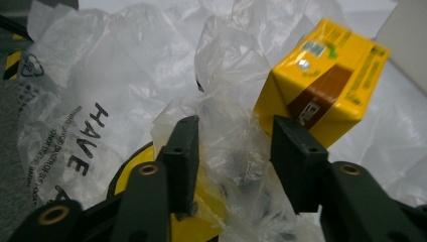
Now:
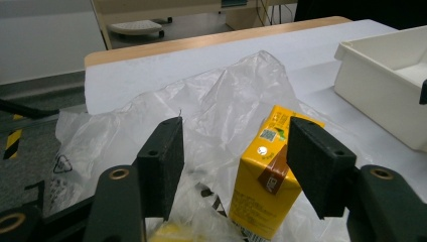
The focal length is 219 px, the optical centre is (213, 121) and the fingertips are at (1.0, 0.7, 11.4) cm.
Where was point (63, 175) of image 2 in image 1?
[34, 80]
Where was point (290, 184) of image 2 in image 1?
[339, 115]
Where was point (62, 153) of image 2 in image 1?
[32, 53]
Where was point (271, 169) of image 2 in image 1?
[313, 92]
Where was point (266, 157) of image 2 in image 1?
[309, 74]
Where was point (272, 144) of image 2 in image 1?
[318, 60]
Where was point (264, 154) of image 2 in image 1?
[306, 70]
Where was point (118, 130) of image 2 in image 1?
[106, 32]
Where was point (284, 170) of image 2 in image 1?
[334, 95]
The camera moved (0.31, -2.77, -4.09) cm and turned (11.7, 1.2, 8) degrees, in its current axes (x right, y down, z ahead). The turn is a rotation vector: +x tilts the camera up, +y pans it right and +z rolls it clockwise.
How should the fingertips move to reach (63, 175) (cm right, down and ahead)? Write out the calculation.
Match in image 1: (34, 80)
Lens distortion: small
With the camera's turn undone = (34, 80) rotated by (-11.7, -1.2, -8) degrees = (26, 151)
Disparity in x = 26 − 63 = -37 px
Pixels from centre = 26 − 213 = -187 px
Depth = (focal length × move right − pixels from centre × move ahead) / disparity = (219 × 0.31 − (-187) × (-4.09)) / (-37) = (67.89 − 764.83) / (-37) = -696.94 / (-37) = 18.8 cm
Right of the camera ≈ -13.0 cm
Down from the camera ≈ 4.8 cm
From the fingertips = (right, down, depth) − fingertips = (-13.0, 4.8, 18.8) − (1.0, 0.7, 11.4) = (-14.0, 4.1, 7.4) cm
Between the fingers? no
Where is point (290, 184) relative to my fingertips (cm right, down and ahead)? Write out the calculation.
Match in image 1: (339, 115)
Lens distortion: small
With the camera's turn undone = (339, 115) rotated by (-11.7, -1.2, -8) degrees = (335, 143)
Disparity in x = 335 − 290 = 45 px
Pixels from centre = 335 − 213 = 122 px
Depth = (focal length × move right − pixels from centre × move ahead) / disparity = (219 × 0.31 − 122 × (-4.09)) / 45 = (67.89 − (-498.98)) / 45 = 566.87 / 45 = 12.6 cm
Right of the camera = (x − centre x) × depth / focal length = (290 − 213) × 12.6 / 219 = 4.4 cm
Down from the camera = (y − centre y) × depth / focal length = (184 − 121) × 12.6 / 219 = 3.6 cm
From the fingertips = (right, down, depth) − fingertips = (4.4, 3.6, 12.6) − (1.0, 0.7, 11.4) = (3.4, 2.9, 1.2) cm
Between the fingers? no
